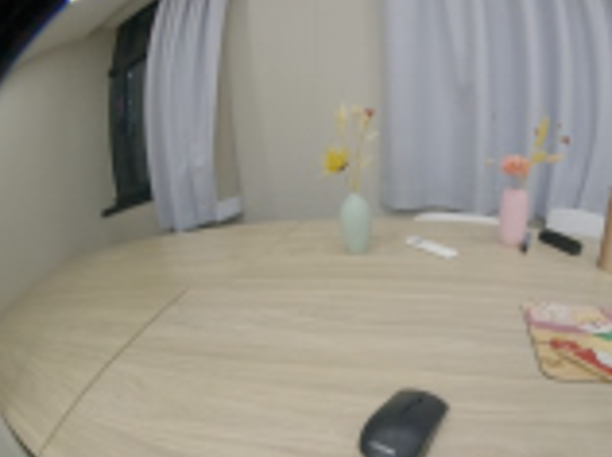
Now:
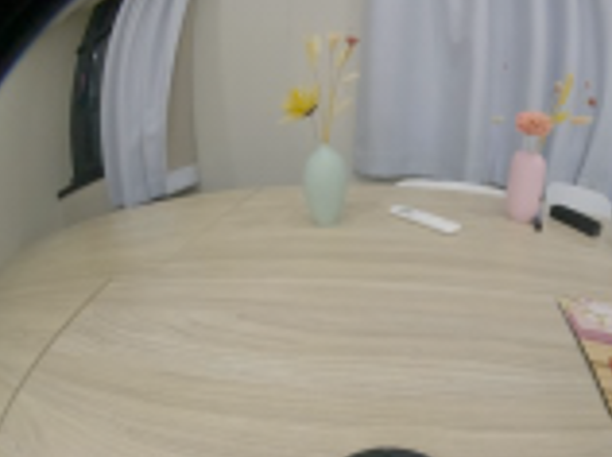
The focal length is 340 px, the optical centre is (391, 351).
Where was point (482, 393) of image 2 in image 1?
[450, 355]
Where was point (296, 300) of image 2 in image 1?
[337, 304]
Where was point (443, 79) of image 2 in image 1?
[453, 120]
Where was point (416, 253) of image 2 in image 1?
[421, 273]
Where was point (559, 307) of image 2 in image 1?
[520, 307]
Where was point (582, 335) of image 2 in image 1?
[533, 324]
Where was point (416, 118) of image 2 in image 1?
[432, 156]
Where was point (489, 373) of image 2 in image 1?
[458, 345]
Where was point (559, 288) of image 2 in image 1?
[526, 295]
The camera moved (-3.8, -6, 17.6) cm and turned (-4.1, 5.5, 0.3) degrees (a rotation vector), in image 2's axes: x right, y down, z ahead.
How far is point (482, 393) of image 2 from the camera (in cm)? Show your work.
In image 1: (450, 355)
Lens distortion: small
Corrected for the turn = (450, 355) rotated by (4.1, -5.5, -0.3) degrees = (417, 331)
Disparity in x = 417 - 482 = -65 px
Pixels from centre = 417 - 391 = 26 px
Depth = (focal length × move right - pixels from centre × move ahead) / disparity = (340 × (-3.8) - 26 × 17.6) / (-65) = (-1292 - 457.6) / (-65) = -1749.6 / (-65) = 26.9 cm
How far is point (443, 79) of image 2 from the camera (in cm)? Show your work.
In image 1: (453, 120)
Lens distortion: too large to triangulate
Depth ≈ 84.3 cm
